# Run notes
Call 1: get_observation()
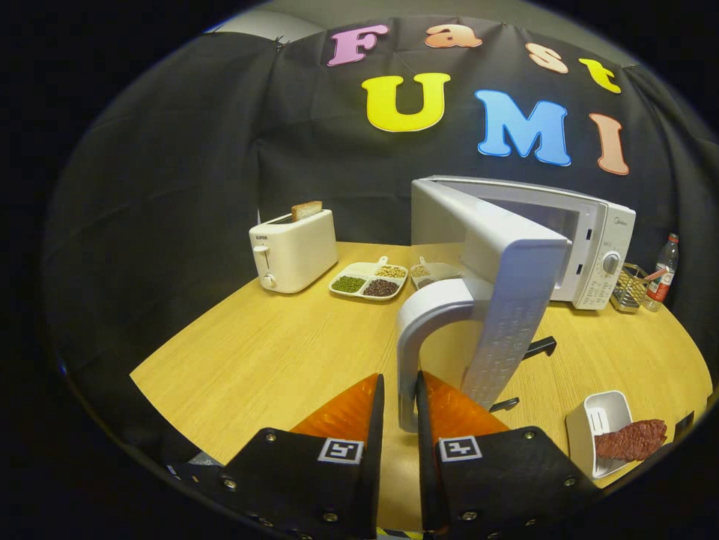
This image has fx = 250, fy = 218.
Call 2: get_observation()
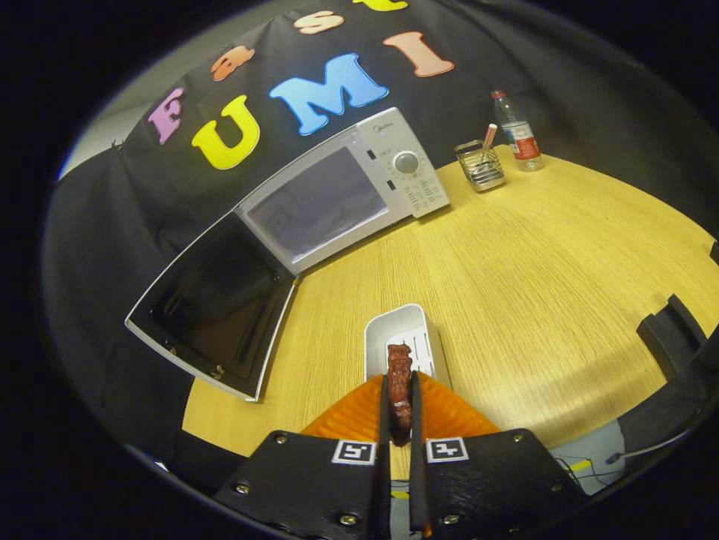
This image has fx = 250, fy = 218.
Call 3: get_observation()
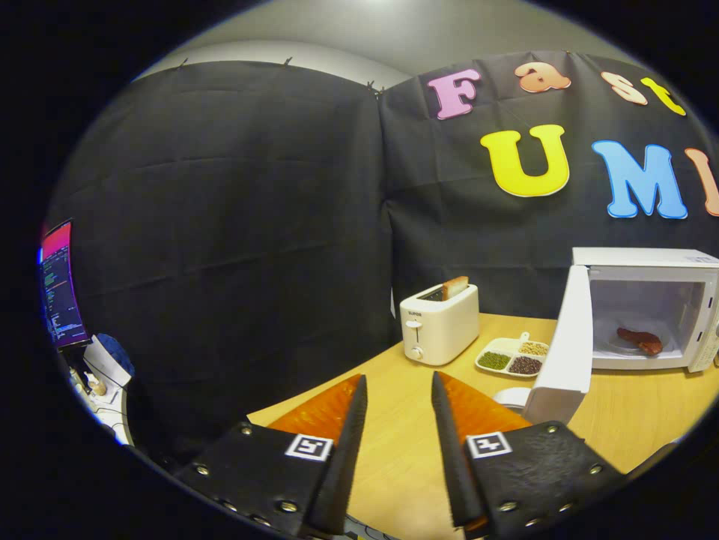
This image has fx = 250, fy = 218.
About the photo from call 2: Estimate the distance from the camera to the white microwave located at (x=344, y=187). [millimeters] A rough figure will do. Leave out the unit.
452
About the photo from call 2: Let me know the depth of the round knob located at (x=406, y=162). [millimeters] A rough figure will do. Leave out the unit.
371
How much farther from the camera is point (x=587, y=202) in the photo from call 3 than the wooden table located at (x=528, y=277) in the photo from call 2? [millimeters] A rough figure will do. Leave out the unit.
274
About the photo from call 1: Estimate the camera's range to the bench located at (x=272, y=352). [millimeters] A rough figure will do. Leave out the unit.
355
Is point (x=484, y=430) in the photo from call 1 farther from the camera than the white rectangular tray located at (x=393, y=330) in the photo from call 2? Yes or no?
no
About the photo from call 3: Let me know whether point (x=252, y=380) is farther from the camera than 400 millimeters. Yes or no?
yes
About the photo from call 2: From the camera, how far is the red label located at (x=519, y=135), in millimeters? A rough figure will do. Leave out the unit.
330
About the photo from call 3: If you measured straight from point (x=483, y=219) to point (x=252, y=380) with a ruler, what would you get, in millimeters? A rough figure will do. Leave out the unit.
1012
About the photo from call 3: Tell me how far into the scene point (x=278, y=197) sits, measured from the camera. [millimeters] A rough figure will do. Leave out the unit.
731
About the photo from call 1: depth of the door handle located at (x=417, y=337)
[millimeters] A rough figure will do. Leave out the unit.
109
